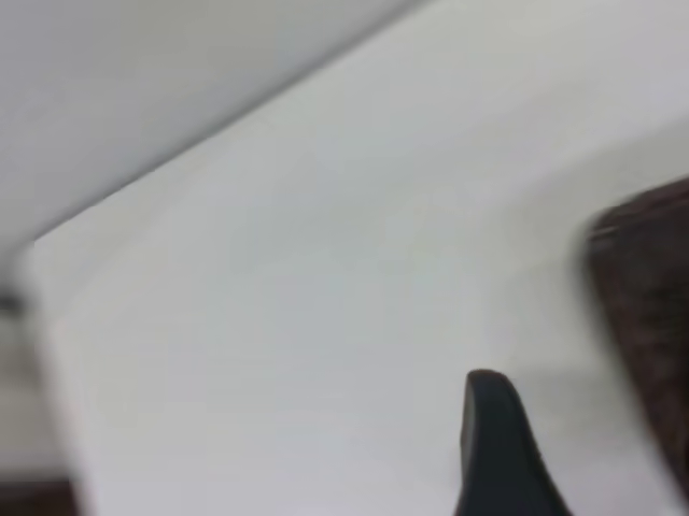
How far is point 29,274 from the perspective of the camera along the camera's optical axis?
65.6 centimetres

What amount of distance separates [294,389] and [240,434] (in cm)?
6.0

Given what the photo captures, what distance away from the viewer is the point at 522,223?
0.50m

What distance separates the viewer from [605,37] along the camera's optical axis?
0.50 m

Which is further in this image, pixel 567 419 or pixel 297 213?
pixel 297 213

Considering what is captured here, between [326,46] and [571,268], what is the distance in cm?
28.2

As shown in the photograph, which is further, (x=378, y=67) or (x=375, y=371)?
(x=378, y=67)

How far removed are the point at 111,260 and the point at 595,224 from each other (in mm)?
437

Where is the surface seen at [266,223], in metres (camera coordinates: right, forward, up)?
(-0.074, 0.574, 0.038)

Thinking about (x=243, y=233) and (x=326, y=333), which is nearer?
(x=326, y=333)

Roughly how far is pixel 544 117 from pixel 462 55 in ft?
0.29

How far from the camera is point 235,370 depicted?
55.9cm

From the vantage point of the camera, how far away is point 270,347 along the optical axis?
552mm

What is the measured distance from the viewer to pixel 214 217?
59.4cm

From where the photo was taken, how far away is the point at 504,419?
0.342ft

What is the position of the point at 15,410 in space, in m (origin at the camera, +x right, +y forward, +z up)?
(-0.353, 0.699, -0.152)

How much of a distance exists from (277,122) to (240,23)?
95 millimetres

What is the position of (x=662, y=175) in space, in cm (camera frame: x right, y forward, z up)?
(21.9, 46.9, 6.4)

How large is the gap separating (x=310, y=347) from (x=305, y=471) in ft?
0.32

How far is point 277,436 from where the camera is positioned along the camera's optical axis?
1.758 ft

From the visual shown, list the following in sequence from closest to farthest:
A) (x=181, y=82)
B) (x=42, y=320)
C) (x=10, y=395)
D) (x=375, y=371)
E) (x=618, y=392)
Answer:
(x=618, y=392) < (x=375, y=371) < (x=181, y=82) < (x=42, y=320) < (x=10, y=395)

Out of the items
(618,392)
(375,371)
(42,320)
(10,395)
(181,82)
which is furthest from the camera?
(10,395)

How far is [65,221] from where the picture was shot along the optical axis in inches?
25.83
